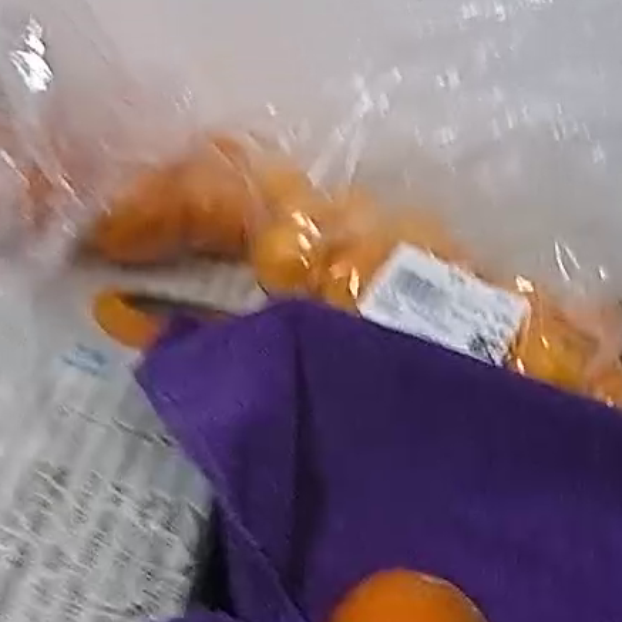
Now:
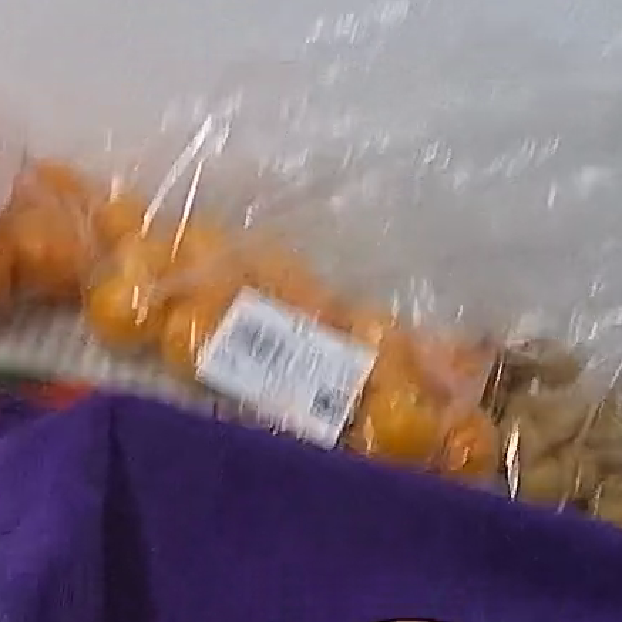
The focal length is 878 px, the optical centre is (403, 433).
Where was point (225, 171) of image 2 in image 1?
[383, 139]
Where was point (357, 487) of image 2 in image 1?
[525, 403]
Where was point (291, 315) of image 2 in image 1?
[446, 268]
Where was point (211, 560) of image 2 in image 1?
[382, 460]
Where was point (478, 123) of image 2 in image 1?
[615, 102]
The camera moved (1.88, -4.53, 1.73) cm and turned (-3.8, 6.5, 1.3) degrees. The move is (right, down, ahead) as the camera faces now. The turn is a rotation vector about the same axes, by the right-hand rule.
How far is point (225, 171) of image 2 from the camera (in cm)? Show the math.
Same point in image 1: (383, 139)
Lens distortion: too large to triangulate
Depth: about 32.3 cm
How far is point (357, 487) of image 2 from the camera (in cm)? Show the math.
Same point in image 1: (525, 403)
Lens distortion: small
Without the rotation = (525, 403) rotated by (3.8, -6.5, -1.3) degrees = (424, 343)
Shift in y = 343 - 487 = -144 px
Pixels from centre = 343 - 433 = -90 px
Depth = (focal length * move down - pixels from centre * move ahead) / shift = (878 * (-4.53) - (-90) * 1.73) / (-144) = (-3977.34 - (-155.7)) / (-144) = -3821.64 / (-144) = 26.5 cm
